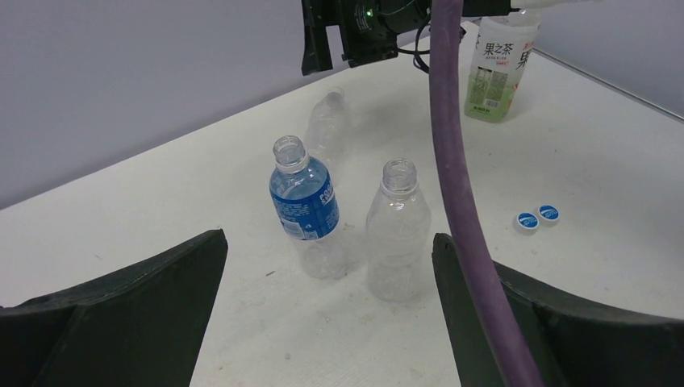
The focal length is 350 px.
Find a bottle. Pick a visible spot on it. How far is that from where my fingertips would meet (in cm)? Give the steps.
Where the fingertips would meet: at (328, 237), depth ~ 14.9 cm
Bottle: at (400, 217), depth ~ 30.4 cm
Forward = object depth - fingertip depth = 30.4 - 14.9 = 15.5 cm
Right of the fingertips ~ 5.8 cm
Down from the fingertips ~ 0.0 cm
Total distance = sqrt(forward**2 + right**2 + down**2) = sqrt(15.5**2 + 5.8**2 + 0.0**2) = 16.5 cm
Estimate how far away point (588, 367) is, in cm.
5.6
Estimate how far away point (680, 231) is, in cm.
45.9
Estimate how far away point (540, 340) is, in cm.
6.8
